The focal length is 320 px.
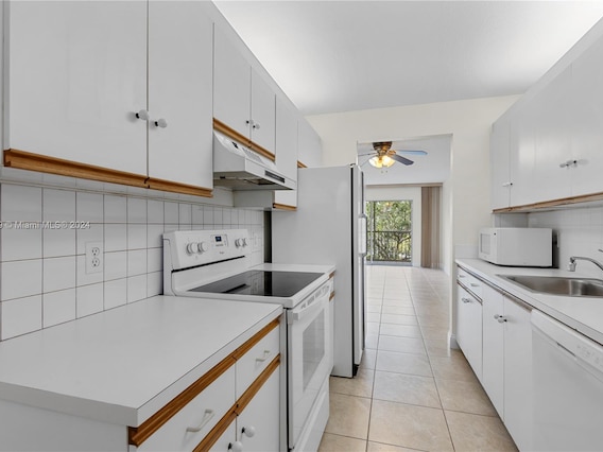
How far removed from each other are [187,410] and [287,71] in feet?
8.11

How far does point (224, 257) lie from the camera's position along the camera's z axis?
6.49ft

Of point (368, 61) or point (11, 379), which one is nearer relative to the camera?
point (11, 379)

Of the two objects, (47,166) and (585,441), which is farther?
(585,441)

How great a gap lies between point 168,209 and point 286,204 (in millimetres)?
981

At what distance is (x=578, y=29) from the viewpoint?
6.72 feet

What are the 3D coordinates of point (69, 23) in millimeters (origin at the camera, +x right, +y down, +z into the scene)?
(-578, -503, 786)

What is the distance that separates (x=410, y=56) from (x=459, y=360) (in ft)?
8.41

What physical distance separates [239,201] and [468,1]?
1786 millimetres

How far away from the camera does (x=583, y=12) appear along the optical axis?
188 centimetres

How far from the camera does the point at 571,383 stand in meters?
1.16

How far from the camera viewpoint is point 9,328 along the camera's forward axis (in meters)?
0.90

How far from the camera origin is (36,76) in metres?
0.71

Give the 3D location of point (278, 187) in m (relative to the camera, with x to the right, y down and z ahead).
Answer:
(-0.15, -0.25, 2.05)

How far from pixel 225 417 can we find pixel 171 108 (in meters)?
1.03

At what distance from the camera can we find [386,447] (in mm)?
1776

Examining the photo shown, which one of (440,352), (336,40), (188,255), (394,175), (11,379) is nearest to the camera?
(11,379)

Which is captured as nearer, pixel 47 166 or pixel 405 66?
pixel 47 166

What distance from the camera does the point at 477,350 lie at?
2362 mm

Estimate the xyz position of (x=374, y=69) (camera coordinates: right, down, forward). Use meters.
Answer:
(0.58, -1.25, 2.57)

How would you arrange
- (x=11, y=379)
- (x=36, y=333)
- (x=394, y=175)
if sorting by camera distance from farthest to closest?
(x=394, y=175) > (x=36, y=333) > (x=11, y=379)

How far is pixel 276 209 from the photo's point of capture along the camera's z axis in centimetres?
247

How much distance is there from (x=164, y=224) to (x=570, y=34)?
2.76 metres
